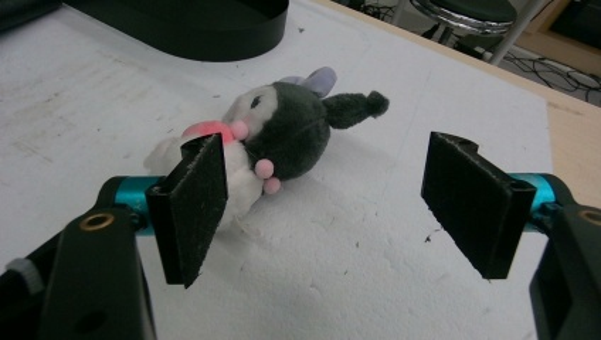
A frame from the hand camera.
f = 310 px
### Can you tell how far the point at [311, 94] is from the camera?
(1) 28.1 cm (2) 17.0 cm
(2)

### Can you tell how far the point at [546, 281] is from the camera?
(1) 10.5 cm (2) 16.1 cm (3) 4.5 cm (4) 6.9 cm
(4)

### Tell me the distance from the viewpoint to the plush at pixel [272, 139].
(1) 6.8 cm (2) 10.3 cm (3) 15.7 cm (4) 23.8 cm
(3)

### The point at [559, 27] or the point at [17, 149]: which one is nearer the camera?
(1) the point at [17, 149] (2) the point at [559, 27]
(1)

### Camera distance of the point at [495, 157]?
(1) 49.4 cm (2) 13.2 cm (3) 25.5 cm
(3)

### how far away is the point at [423, 293] from the camera in this shot
(1) 30.7 cm (2) 5.1 cm (3) 9.3 cm (4) 16.9 cm
(4)

### How far does the point at [217, 295] lie from the point of view of this shot?
(1) 10.6 cm (2) 15.0 cm
(2)

